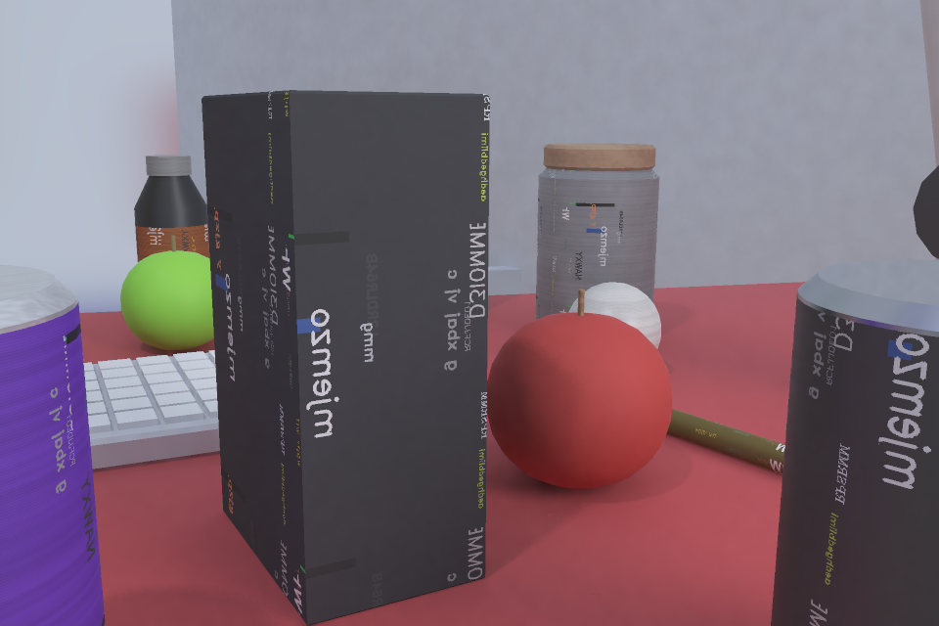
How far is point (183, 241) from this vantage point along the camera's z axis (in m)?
0.637

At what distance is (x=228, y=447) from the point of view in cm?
32.9

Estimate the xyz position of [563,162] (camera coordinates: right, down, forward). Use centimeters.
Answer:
(5.8, -9.3, 57.6)

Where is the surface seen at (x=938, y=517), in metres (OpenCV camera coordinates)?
(0.088, 0.038, 0.175)

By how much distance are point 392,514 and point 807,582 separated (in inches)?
4.76

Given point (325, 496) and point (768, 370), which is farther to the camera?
point (768, 370)

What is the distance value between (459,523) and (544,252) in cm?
33.0

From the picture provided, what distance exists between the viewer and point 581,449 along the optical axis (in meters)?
0.339

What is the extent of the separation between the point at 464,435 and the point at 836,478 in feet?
0.393

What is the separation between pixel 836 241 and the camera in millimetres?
2727

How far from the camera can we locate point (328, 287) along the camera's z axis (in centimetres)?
25.2

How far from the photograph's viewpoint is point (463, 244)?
0.270m

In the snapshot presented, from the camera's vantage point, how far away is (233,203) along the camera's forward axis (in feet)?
0.960

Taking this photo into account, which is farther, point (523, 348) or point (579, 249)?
point (579, 249)

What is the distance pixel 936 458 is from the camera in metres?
0.174

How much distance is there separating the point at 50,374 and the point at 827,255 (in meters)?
2.818

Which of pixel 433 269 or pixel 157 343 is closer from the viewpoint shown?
pixel 433 269
